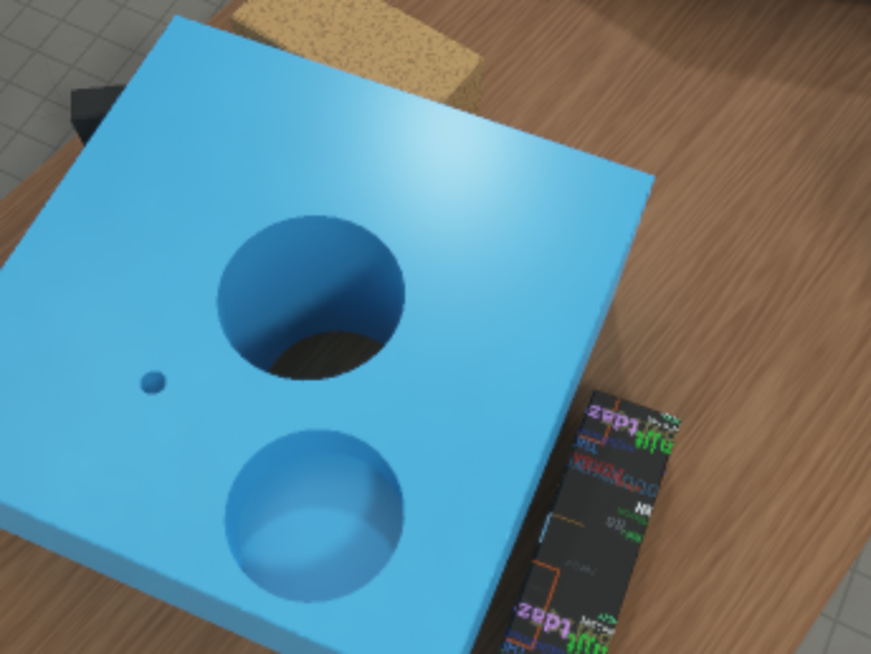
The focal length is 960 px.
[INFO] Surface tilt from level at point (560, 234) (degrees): 0°
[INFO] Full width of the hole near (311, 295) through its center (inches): 1.9 in
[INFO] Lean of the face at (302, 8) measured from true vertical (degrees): 90°
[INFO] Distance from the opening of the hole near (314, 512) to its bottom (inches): 0.6 in
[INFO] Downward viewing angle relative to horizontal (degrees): 62°
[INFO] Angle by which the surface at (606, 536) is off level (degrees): 0°
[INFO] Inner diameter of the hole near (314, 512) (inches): 1.7 in
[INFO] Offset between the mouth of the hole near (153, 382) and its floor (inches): 0.2 in
